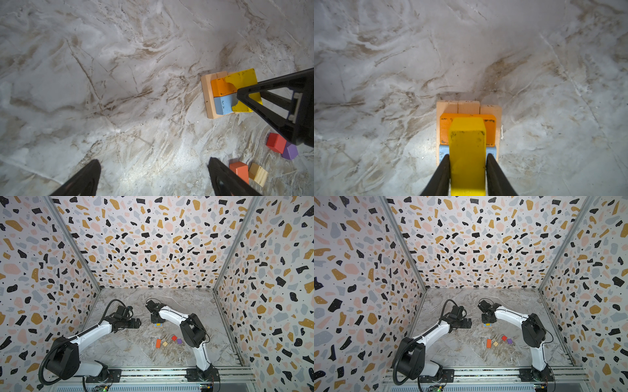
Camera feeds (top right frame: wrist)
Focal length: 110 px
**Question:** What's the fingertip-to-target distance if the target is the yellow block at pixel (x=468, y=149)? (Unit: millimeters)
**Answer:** around 19 millimeters

